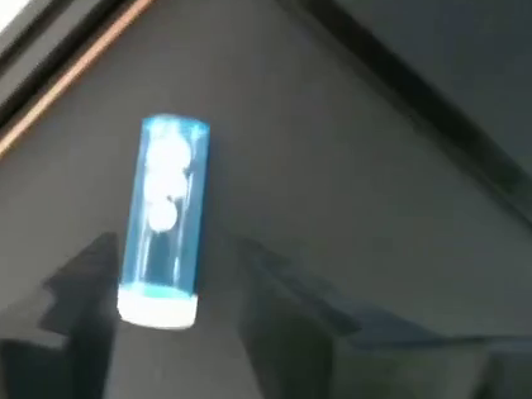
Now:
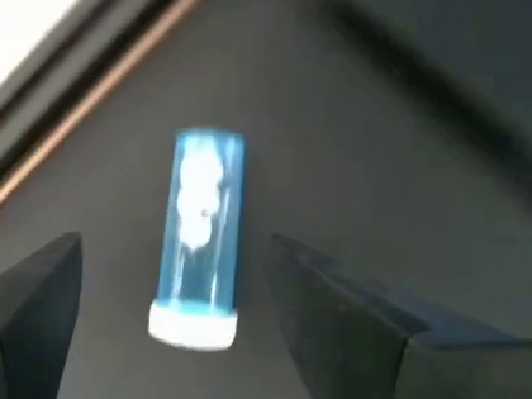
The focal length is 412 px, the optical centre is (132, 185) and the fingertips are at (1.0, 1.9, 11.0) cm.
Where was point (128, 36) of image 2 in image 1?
[102, 15]
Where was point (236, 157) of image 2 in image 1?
[200, 144]
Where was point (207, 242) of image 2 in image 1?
[171, 227]
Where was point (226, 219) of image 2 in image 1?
[189, 204]
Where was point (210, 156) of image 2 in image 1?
[177, 142]
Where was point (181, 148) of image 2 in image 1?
[148, 132]
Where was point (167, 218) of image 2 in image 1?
[133, 200]
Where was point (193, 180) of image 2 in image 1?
[159, 165]
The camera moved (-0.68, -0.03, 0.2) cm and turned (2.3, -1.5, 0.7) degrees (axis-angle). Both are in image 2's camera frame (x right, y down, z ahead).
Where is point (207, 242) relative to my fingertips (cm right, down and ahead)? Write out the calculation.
Same point in image 1: (171, 227)
Lens distortion: small
Without the rotation = (171, 227) rotated by (-2.3, 1.5, -0.7) degrees = (183, 243)
Shift in x = 183 - 207 = -24 px
Pixels from centre = 183 - 132 = 51 px
Depth = (focal length * move right - pixels from centre * move ahead) / shift = (412 * (-0.68) - 51 * 0.2) / (-24) = (-280.16 - 10.2) / (-24) = -290.36 / (-24) = 12.1 cm
Right of the camera = (x - centre x) * depth / focal length = (207 - 132) * 12.1 / 412 = 2.2 cm
Down from the camera = (y - centre y) * depth / focal length = (242 - 185) * 12.1 / 412 = 1.7 cm
From the fingertips = (right, down, depth) - fingertips = (2.2, 1.7, 12.1) - (1.0, 1.9, 11.0) = (1.2, -0.2, 1.1) cm
Between the fingers? maybe
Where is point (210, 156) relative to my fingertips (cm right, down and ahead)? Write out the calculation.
Same point in image 1: (177, 142)
Lens distortion: small
Without the rotation = (177, 142) rotated by (-2.3, 1.5, -0.7) degrees = (187, 158)
Shift in x = 187 - 210 = -23 px
Pixels from centre = 187 - 132 = 55 px
Depth = (focal length * move right - pixels from centre * move ahead) / shift = (412 * (-0.68) - 55 * 0.2) / (-23) = (-280.16 - 11) / (-23) = -291.16 / (-23) = 12.7 cm
Right of the camera = (x - centre x) * depth / focal length = (210 - 132) * 12.7 / 412 = 2.4 cm
Down from the camera = (y - centre y) * depth / focal length = (156 - 185) * 12.7 / 412 = -0.9 cm
From the fingertips = (right, down, depth) - fingertips = (2.4, -0.9, 12.7) - (1.0, 1.9, 11.0) = (1.4, -2.8, 1.7) cm
Between the fingers? no
